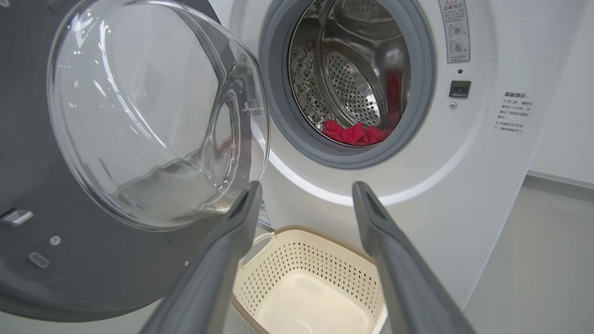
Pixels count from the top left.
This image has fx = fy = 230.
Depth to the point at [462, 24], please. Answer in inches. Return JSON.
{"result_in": 10.2}
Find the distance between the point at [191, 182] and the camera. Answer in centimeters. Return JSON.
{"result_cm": 24.6}
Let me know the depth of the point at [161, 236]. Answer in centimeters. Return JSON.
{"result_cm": 24.8}
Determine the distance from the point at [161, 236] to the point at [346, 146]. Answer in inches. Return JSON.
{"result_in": 14.5}
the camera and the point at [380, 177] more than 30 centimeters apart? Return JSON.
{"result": true}
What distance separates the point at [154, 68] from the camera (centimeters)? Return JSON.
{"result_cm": 21.9}
